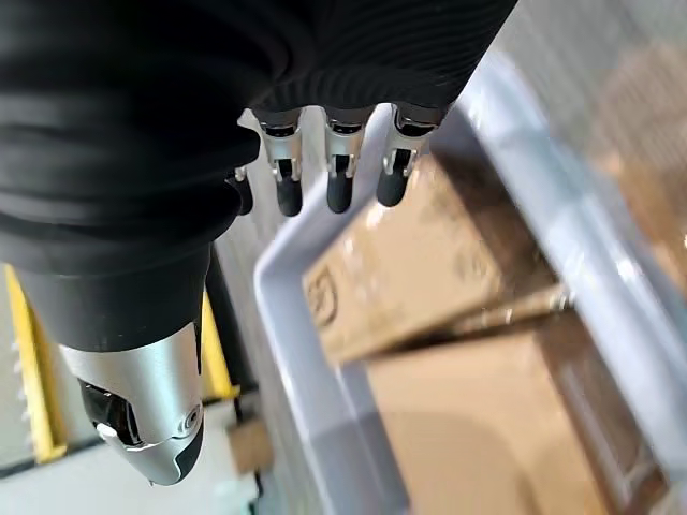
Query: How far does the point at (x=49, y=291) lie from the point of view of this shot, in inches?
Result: 2.5 in or so.
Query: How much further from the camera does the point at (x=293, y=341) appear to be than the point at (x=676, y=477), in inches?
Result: 11.6 in.
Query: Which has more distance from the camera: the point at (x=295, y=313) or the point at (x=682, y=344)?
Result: It would be the point at (x=295, y=313).
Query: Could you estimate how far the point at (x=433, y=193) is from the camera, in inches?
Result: Estimated at 9.7 in.
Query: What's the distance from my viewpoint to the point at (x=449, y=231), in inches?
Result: 9.5 in or so.
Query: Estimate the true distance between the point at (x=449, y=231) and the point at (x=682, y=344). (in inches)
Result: ~5.3 in
